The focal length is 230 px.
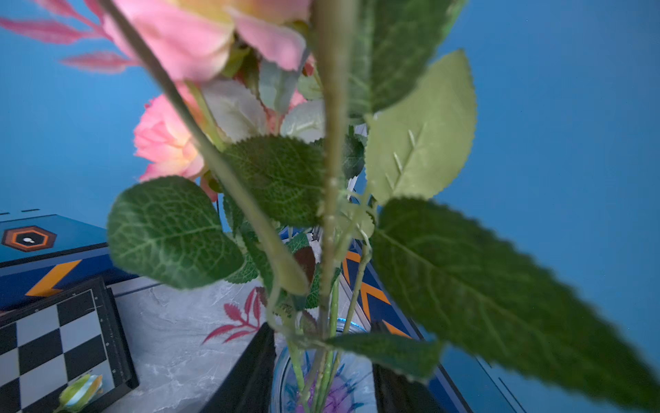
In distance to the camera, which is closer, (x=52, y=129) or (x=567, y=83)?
(x=567, y=83)

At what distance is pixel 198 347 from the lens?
35.2 centimetres

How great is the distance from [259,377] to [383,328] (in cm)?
4.5

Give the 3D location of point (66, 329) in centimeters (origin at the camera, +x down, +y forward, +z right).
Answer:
(15.7, 30.2, -33.4)

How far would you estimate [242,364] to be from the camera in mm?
71

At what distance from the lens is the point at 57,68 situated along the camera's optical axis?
217mm

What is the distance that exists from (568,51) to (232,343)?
1.662ft

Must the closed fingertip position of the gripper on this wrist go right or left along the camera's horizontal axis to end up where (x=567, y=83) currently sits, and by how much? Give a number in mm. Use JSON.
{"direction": "right", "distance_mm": 206}

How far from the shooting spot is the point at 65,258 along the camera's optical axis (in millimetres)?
338

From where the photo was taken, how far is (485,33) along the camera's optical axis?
0.240 meters

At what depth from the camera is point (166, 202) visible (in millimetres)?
64

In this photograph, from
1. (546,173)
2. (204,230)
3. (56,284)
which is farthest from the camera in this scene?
(56,284)

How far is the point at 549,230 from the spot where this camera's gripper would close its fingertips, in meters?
0.248

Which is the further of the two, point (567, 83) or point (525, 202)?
point (525, 202)

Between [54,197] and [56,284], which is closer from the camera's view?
[54,197]

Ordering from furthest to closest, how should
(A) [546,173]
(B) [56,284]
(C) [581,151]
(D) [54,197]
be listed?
(B) [56,284] > (D) [54,197] > (A) [546,173] > (C) [581,151]

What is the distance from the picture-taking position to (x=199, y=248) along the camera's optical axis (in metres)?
0.067

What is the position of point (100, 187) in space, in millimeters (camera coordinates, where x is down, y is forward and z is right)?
(-16, 301, -289)

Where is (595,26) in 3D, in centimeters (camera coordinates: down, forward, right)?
(-12.5, 17.8, 21.1)

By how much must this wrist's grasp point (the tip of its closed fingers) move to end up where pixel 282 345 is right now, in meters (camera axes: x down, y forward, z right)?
(0.052, 0.081, -0.031)

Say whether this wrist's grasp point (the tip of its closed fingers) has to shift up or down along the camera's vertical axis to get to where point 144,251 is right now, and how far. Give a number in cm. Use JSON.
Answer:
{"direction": "up", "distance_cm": 3.9}

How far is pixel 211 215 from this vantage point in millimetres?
77

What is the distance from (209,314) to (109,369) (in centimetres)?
12.7

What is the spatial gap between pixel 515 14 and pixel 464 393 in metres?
0.422

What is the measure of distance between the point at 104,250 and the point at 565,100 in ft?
1.930

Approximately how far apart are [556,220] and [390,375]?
0.243 meters

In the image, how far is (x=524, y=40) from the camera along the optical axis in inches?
8.44
